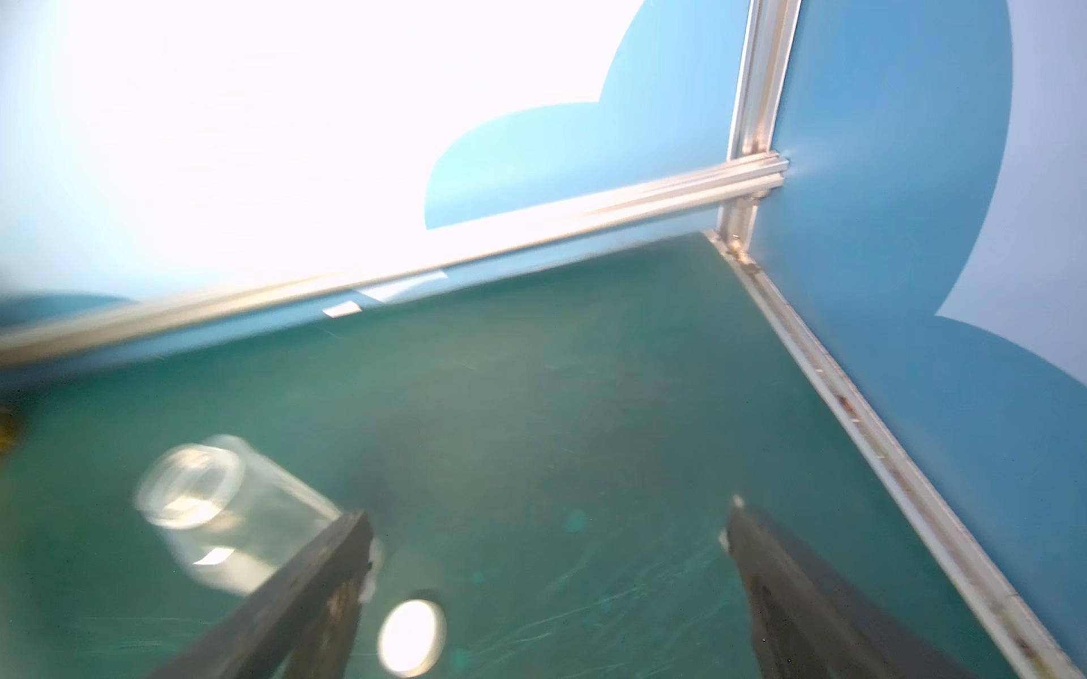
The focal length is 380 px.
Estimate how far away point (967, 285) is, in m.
0.247
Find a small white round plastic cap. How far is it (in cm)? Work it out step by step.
Location: (413, 628)
Endpoints: (377, 638), (444, 638)
Span in pixels = 444 − 377 = 67 px
Real span ≈ 5.0 cm
Distance from the camera = focal length × real span / span in pixels = 380 × 5.0 / 67 = 28.4 cm
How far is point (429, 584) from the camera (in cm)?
30.5
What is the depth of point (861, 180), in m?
0.315
